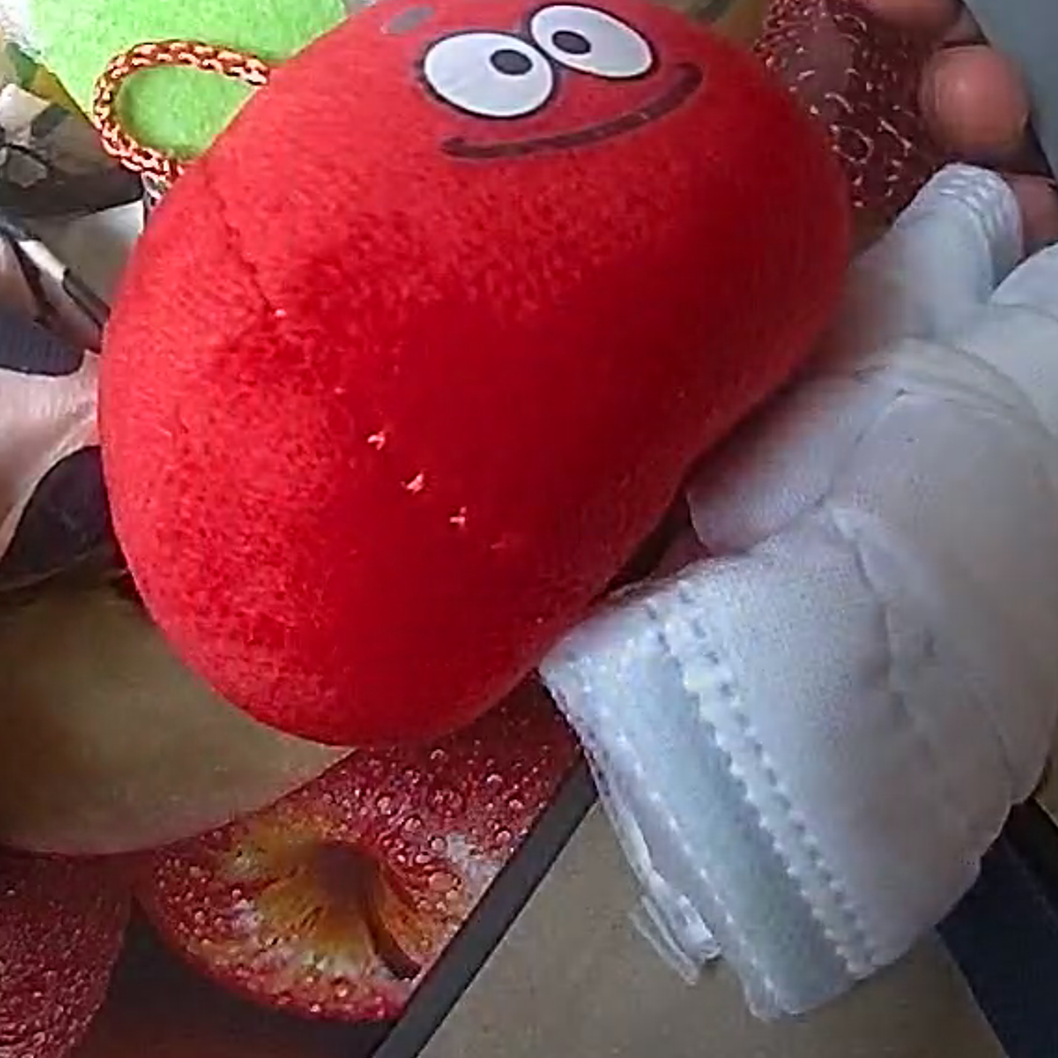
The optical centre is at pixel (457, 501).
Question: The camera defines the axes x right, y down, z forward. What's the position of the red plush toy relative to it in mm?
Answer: (-1, -8, 71)

